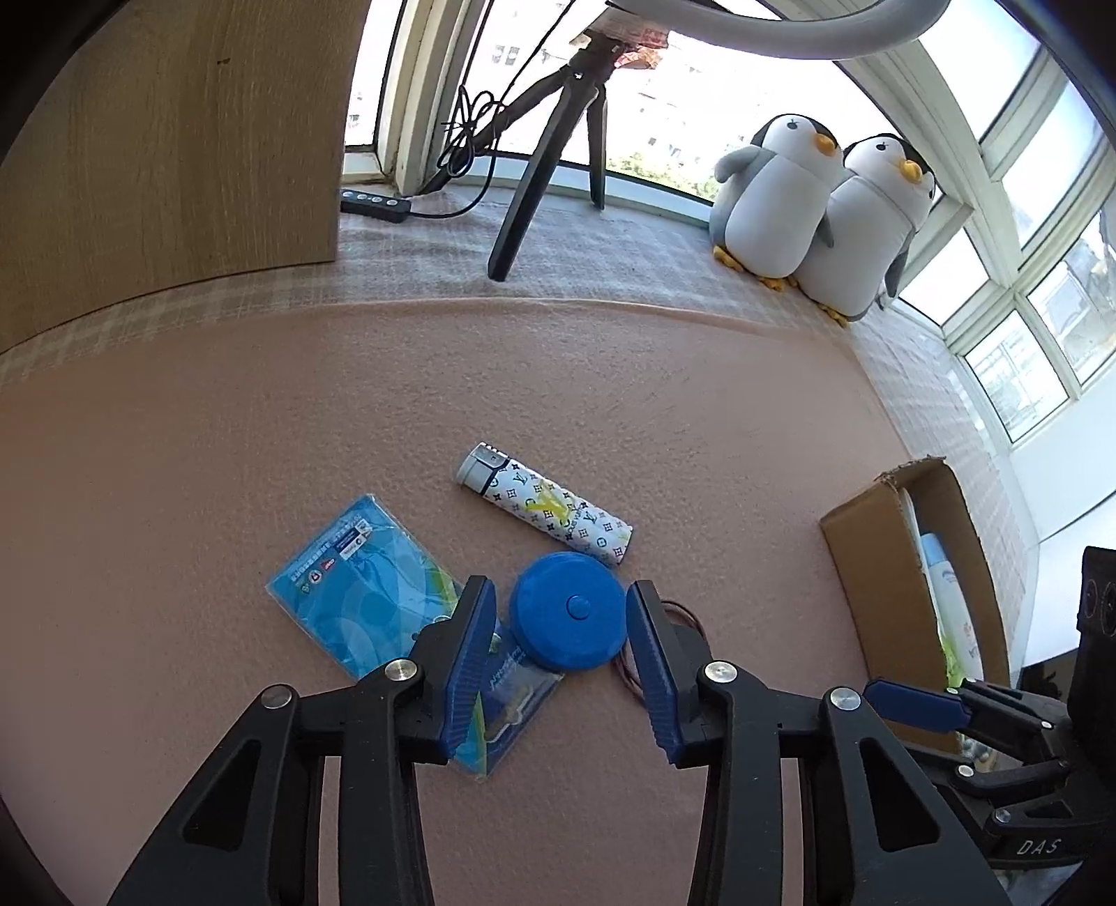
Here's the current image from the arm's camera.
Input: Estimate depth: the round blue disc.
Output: 0.163 meters
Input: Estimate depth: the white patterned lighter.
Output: 0.185 meters
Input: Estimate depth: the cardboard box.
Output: 0.215 meters
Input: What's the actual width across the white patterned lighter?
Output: 0.021 meters
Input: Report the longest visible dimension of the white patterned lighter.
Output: 0.081 meters
